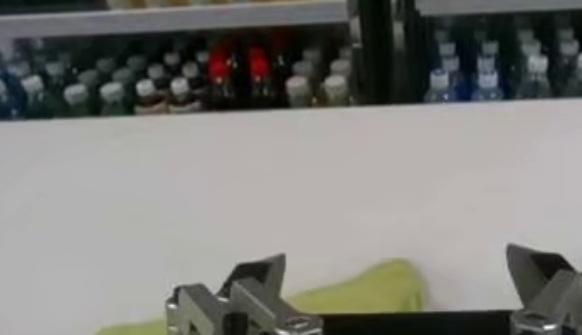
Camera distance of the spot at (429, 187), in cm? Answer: roughly 33.1 cm
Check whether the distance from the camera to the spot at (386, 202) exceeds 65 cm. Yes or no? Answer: no
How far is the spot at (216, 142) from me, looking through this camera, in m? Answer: roughly 0.417 m
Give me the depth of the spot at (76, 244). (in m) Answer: roughly 0.349 m
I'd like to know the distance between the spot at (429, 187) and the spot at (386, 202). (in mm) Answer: roughly 29 mm
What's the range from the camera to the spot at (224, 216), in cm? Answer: roughly 34.5 cm
